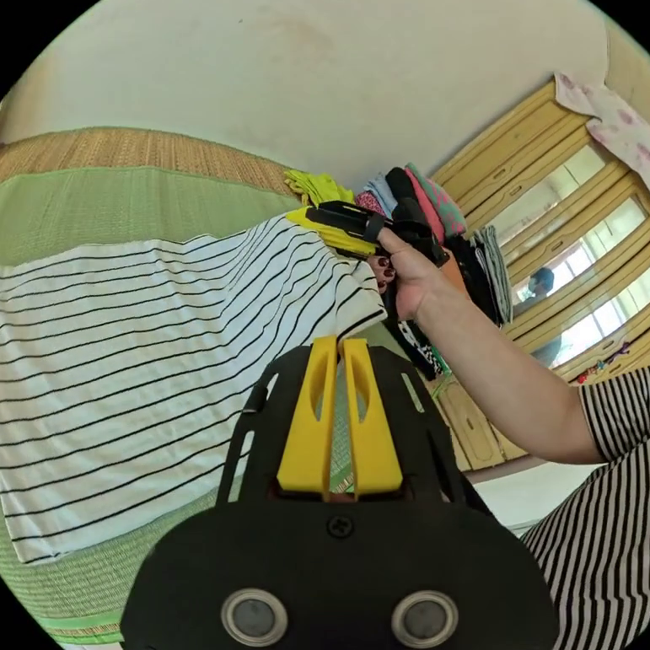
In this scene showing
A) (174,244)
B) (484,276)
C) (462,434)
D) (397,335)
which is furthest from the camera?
(462,434)

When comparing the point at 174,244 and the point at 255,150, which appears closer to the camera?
the point at 174,244

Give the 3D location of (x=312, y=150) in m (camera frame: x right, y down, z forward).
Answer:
(-0.081, -0.943, 1.105)

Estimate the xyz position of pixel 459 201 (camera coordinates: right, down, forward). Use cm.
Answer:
(99.1, -95.9, 151.3)

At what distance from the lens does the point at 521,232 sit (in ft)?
4.210

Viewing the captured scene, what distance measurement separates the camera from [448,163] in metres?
1.521

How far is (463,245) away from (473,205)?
654 mm

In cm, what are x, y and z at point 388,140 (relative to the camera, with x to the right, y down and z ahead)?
(36.4, -114.8, 119.8)

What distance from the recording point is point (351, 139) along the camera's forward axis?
3.684ft

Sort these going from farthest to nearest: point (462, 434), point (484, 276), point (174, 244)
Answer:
point (462, 434)
point (484, 276)
point (174, 244)

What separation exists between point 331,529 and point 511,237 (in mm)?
1985

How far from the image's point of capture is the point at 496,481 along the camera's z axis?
1374 mm

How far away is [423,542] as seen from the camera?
0.037 meters

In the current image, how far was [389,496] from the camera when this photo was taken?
0.056 m

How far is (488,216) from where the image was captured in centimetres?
139.4

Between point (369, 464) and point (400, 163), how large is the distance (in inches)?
72.91

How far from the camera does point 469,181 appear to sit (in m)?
1.439

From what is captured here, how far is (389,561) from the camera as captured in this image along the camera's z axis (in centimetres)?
3.5

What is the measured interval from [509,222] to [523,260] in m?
0.290

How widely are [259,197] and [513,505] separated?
2832 millimetres

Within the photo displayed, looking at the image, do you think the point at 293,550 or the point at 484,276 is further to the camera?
the point at 484,276

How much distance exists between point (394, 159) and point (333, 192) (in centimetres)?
70.7

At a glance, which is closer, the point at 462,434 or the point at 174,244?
the point at 174,244
